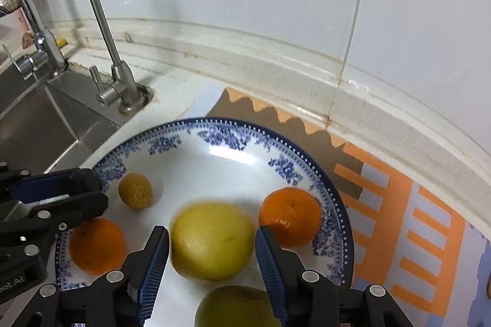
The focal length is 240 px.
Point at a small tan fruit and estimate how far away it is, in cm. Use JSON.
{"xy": [136, 190], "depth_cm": 16.4}
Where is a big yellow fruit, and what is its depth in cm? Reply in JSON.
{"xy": [212, 241], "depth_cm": 10.2}
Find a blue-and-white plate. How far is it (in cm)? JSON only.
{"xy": [246, 149], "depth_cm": 19.3}
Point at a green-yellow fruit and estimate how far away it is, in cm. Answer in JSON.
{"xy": [238, 326], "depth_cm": 8.9}
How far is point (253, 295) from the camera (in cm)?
10.3
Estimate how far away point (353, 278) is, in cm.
13.2
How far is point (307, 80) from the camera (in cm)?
20.3
